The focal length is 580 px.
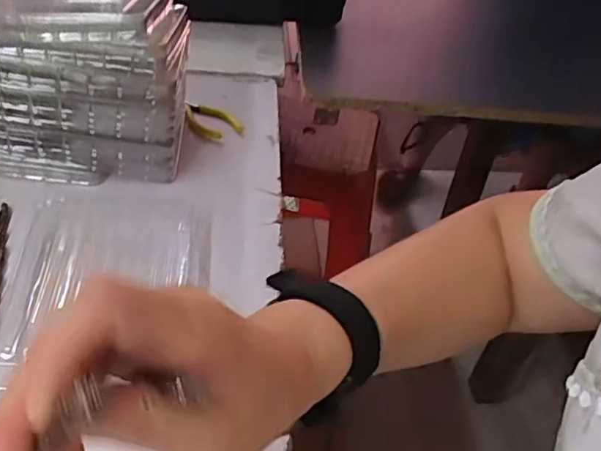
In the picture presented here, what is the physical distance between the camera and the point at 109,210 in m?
0.511

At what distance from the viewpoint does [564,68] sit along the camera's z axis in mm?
1486

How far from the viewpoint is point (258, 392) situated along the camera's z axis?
222 mm

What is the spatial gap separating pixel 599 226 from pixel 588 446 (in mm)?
127

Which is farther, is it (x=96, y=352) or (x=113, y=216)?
(x=113, y=216)

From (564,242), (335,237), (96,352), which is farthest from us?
(335,237)

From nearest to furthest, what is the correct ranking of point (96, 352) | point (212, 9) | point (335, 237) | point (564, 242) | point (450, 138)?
point (96, 352) < point (564, 242) < point (212, 9) < point (335, 237) < point (450, 138)

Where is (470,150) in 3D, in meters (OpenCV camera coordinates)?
(0.457, -0.203, 1.600)

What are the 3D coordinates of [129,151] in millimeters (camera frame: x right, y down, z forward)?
(-164, -71, 543)

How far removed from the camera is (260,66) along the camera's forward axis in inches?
31.25

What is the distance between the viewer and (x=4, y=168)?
21.43 inches

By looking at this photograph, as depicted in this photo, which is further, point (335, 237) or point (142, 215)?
point (335, 237)

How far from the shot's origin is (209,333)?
204 mm

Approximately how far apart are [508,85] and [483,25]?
0.193m

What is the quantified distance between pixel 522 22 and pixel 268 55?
812mm

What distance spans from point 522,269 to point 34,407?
30.6 cm

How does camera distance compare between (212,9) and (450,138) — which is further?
(450,138)

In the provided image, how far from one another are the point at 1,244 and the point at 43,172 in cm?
10.2

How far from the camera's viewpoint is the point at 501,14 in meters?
1.357

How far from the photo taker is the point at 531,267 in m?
0.378

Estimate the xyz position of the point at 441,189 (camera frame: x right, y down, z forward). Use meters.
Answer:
(0.444, -0.112, 1.863)

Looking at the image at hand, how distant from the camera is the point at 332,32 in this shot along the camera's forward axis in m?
1.012

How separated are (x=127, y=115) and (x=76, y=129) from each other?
0.168ft
